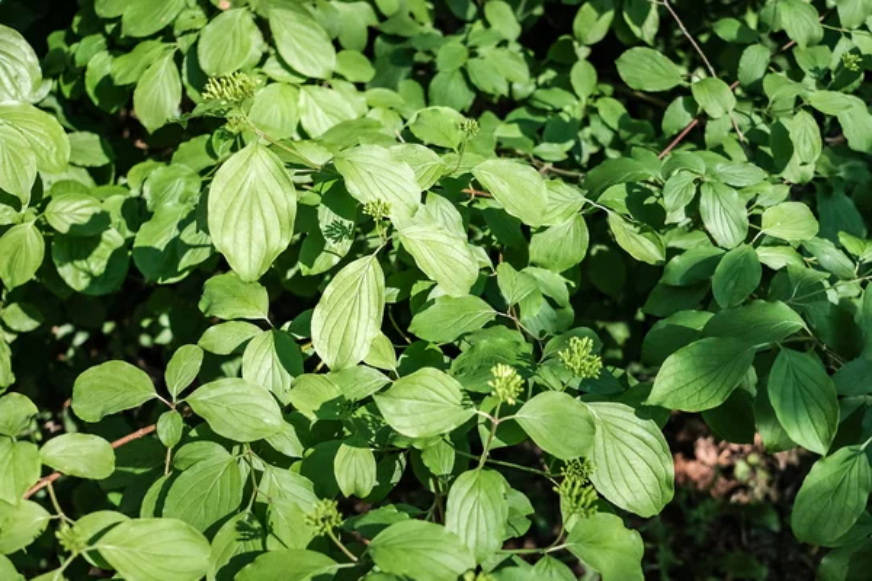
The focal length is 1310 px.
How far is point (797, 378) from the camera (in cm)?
67.0
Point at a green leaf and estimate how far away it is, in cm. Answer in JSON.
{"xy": [252, 211], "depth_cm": 69.4}
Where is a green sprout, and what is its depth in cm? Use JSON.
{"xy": [577, 488], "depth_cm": 65.7}
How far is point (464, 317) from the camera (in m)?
0.746
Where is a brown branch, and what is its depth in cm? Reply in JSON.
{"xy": [114, 445], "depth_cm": 74.7}
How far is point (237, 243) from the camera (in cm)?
69.3
